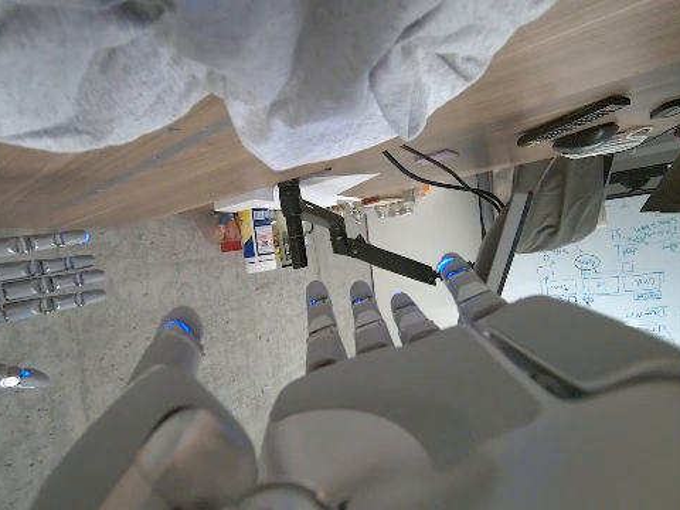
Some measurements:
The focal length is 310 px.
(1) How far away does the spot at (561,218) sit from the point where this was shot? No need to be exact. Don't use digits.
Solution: One thousand three hundred one millimetres
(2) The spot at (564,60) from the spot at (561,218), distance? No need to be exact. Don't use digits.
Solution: One thousand one hundred seventy-three millimetres
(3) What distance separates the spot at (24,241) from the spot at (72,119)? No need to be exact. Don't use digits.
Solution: Two hundred eighty-one millimetres
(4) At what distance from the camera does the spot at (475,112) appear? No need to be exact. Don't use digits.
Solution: Four hundred seventeen millimetres
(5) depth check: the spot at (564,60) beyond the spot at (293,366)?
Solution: Nope
